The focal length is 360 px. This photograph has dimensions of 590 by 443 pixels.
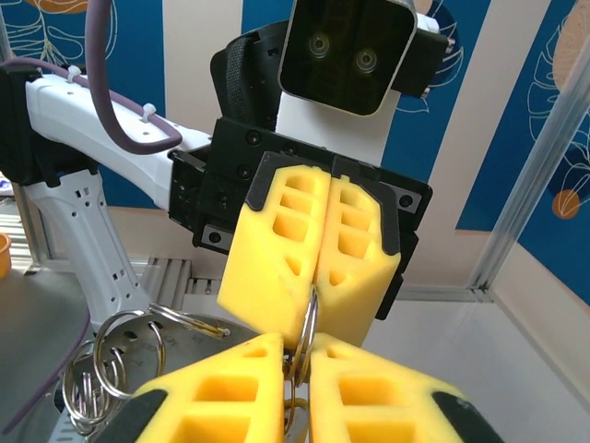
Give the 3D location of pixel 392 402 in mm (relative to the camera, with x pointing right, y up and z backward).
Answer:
(18, -34, -67)

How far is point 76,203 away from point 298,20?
35.5 cm

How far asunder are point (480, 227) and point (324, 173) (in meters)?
0.848

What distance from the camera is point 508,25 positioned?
0.630m

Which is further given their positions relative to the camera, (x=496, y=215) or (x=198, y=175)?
(x=496, y=215)

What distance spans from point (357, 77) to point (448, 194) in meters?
0.737

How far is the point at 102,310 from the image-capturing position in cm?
42.3

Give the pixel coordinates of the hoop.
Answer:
(311, 325)

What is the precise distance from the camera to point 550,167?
2.478ft

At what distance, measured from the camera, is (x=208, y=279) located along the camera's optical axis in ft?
2.649

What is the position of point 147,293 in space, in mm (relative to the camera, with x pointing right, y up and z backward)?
(-190, -93, -469)

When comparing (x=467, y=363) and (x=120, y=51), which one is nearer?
(x=120, y=51)

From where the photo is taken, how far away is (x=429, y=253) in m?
0.881

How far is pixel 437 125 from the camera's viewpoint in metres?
0.711

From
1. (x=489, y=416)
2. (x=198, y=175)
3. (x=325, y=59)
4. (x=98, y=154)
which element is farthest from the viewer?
(x=489, y=416)

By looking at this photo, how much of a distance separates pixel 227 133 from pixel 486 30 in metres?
0.675

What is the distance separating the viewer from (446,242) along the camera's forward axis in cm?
87.0

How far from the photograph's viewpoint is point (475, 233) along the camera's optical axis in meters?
0.867
